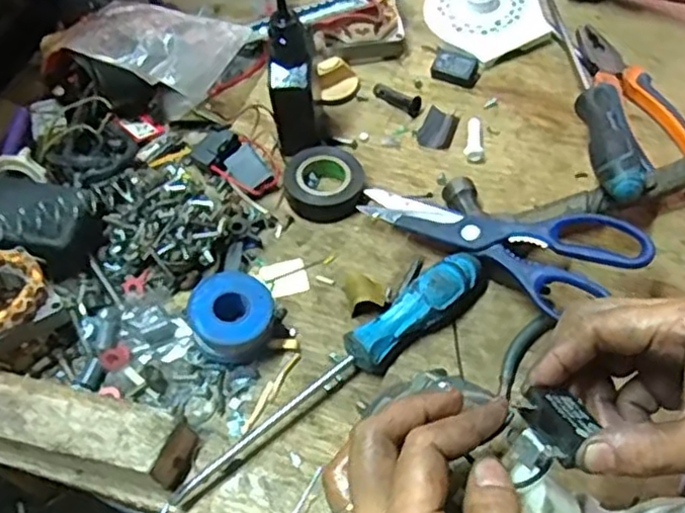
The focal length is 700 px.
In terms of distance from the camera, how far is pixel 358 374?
47.5 cm

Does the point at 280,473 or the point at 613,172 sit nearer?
the point at 280,473

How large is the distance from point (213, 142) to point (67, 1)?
0.25m

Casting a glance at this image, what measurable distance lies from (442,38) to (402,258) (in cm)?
24.2

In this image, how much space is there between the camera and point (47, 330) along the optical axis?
47.4 cm

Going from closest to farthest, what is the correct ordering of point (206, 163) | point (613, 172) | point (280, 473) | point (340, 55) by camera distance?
point (280, 473) → point (613, 172) → point (206, 163) → point (340, 55)

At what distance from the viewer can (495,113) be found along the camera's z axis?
605 mm

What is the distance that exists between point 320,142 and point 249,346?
19.3 centimetres

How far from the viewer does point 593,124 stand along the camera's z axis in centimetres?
53.4

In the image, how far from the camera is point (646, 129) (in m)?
0.59

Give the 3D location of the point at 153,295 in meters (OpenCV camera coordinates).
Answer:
(-0.135, 0.028, 0.517)

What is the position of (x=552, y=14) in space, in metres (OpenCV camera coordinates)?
(0.202, -0.232, 0.663)

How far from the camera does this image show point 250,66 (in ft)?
2.16

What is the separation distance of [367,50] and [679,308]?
0.44 metres

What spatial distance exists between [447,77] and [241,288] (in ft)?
0.93

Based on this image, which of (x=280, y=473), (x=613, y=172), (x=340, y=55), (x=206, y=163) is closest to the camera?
(x=280, y=473)

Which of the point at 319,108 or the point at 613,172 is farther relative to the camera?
the point at 319,108

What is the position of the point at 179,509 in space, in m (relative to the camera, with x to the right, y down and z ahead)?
(-0.098, 0.153, 0.432)

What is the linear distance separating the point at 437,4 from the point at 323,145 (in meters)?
0.20

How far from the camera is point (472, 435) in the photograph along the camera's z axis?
10.78 inches

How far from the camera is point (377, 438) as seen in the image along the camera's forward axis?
284mm

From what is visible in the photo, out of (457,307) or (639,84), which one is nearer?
(457,307)

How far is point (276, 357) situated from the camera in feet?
1.59
